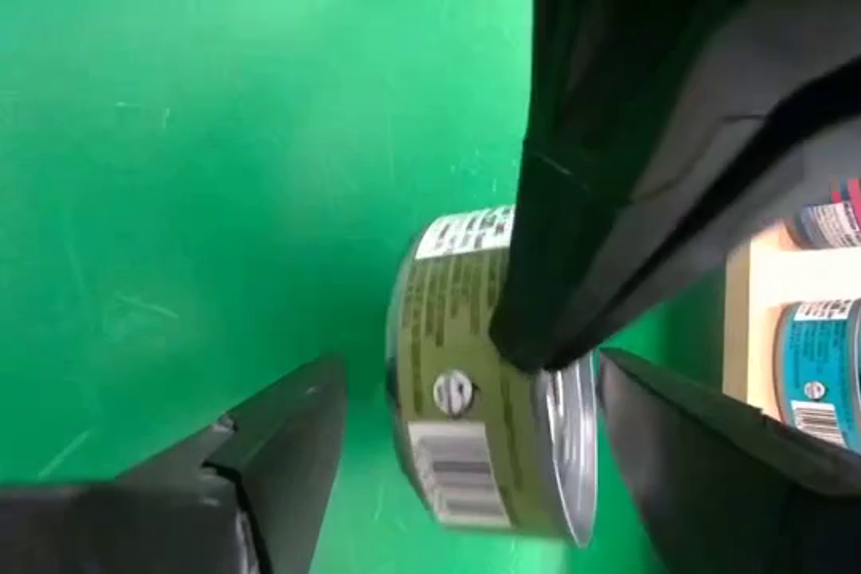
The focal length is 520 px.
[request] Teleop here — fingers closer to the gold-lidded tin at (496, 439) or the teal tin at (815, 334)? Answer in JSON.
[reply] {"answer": "gold-lidded tin"}
